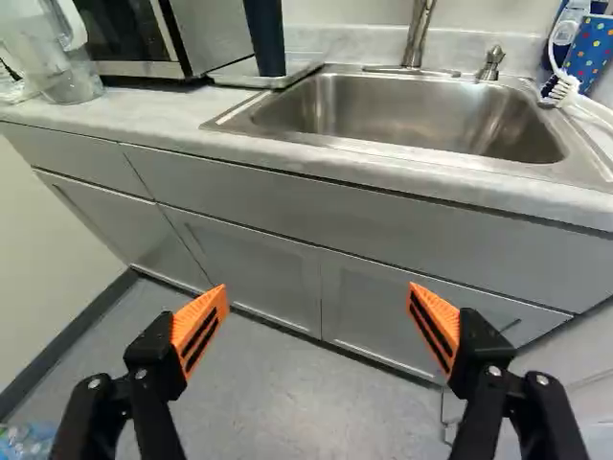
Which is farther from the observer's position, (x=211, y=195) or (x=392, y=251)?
(x=211, y=195)

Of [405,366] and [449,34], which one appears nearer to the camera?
[449,34]

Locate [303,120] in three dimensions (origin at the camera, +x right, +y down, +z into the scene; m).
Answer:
(-0.036, -0.346, 0.668)

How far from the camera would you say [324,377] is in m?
0.893

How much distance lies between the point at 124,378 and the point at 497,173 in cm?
39.2

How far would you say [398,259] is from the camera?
1.372 ft

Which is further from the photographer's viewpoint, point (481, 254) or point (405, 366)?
point (405, 366)

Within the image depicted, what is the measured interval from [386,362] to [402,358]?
0.080 m

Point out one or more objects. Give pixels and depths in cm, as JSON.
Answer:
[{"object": "tray", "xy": [304, 68], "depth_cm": 60.0}]

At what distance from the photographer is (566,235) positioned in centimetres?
28.0

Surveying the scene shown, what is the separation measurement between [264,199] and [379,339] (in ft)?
1.896

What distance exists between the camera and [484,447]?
7.7 centimetres

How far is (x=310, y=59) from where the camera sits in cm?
75.7

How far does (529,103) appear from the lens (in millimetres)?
473

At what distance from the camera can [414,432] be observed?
77.3cm

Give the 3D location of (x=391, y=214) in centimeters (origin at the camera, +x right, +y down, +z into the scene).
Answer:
(11.7, -3.8, 35.3)

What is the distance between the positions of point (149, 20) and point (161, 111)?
0.199 metres

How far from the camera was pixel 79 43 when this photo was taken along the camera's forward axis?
0.494 meters
